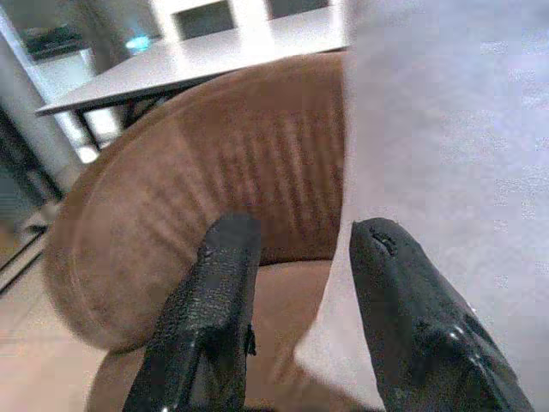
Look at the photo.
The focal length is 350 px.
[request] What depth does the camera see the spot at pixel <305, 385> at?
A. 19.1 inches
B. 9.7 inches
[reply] A.
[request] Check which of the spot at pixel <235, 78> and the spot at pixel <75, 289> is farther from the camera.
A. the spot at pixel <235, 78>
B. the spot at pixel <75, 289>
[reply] A.
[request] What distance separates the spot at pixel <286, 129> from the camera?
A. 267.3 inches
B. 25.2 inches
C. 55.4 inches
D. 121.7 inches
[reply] B.
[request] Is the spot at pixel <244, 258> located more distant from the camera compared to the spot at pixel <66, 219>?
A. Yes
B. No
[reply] B.
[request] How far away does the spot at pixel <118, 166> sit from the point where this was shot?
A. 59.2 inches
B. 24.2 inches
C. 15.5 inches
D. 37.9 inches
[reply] B.
